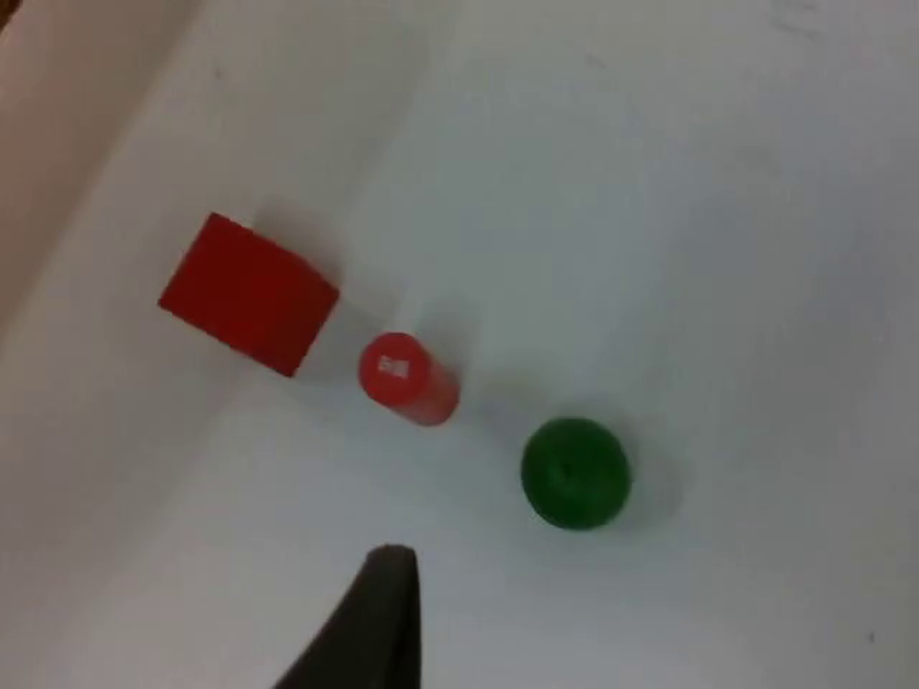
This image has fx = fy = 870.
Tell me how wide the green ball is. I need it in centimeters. 4.2 cm
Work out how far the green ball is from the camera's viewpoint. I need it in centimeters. 33.3 cm
